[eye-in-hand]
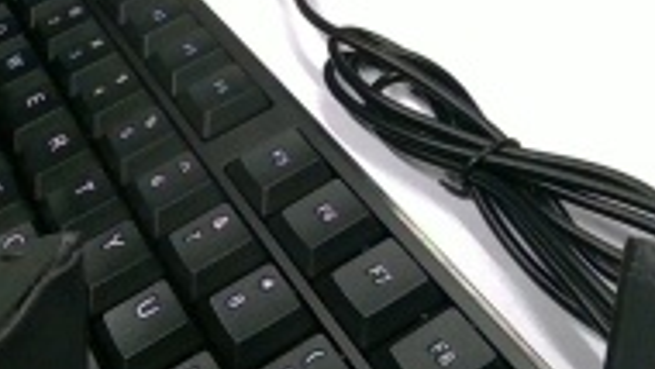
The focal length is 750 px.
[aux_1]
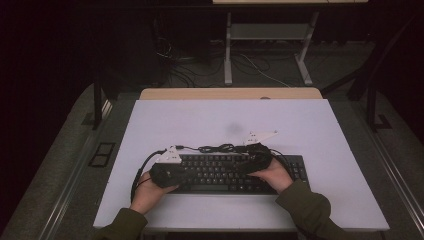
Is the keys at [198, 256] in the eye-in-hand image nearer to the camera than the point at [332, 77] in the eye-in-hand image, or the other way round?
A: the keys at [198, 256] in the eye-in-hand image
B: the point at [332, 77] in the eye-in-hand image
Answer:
A
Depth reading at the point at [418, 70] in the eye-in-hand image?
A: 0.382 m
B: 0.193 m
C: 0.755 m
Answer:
B
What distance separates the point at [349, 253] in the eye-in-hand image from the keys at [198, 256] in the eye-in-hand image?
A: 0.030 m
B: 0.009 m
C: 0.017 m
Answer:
A
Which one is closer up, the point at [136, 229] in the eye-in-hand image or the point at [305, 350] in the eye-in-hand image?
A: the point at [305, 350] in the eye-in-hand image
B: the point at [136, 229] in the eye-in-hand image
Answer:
A
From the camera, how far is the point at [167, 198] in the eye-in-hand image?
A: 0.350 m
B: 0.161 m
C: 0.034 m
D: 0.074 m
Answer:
B
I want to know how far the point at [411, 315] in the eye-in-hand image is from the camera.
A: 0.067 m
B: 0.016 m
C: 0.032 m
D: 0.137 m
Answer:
D
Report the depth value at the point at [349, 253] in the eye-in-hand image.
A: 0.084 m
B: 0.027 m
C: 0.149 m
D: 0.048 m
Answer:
C
